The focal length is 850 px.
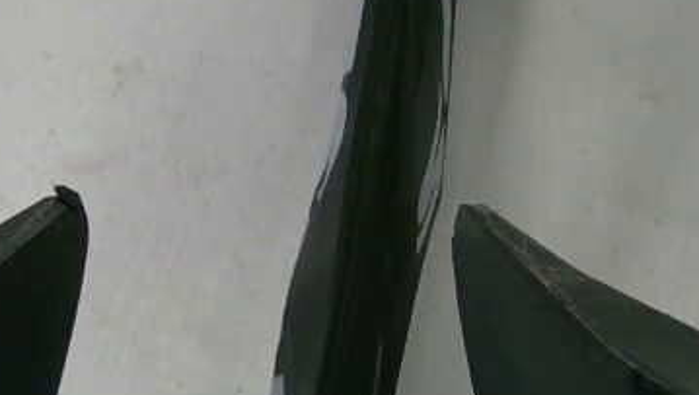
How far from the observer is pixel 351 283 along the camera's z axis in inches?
13.70

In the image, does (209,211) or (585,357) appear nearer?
(585,357)

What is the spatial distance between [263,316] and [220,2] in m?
0.14

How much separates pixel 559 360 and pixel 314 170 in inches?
11.46

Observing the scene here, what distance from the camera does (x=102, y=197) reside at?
382 millimetres

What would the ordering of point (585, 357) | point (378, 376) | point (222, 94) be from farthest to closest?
1. point (222, 94)
2. point (378, 376)
3. point (585, 357)

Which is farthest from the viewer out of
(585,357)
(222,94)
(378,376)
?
(222,94)

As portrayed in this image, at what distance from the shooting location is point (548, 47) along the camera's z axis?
363mm

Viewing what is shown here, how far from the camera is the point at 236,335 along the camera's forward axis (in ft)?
1.20

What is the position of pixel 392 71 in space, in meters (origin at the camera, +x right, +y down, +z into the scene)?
(0.018, -0.054, 0.356)

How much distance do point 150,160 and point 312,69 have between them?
8.5 cm

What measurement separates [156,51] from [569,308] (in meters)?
0.33

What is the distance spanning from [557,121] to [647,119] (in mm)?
36

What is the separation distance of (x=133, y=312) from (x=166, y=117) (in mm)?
89

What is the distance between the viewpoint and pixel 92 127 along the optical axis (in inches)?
15.23

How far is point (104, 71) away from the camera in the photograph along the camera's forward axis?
0.39m

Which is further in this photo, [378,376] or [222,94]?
[222,94]

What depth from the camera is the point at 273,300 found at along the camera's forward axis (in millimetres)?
365

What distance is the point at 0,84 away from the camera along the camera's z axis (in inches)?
15.59

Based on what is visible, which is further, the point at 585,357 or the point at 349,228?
the point at 349,228

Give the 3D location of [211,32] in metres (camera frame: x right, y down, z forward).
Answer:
(-0.065, -0.077, 0.385)

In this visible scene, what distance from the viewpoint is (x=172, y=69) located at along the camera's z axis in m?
0.39

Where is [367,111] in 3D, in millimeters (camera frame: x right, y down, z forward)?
(7, -37, 358)
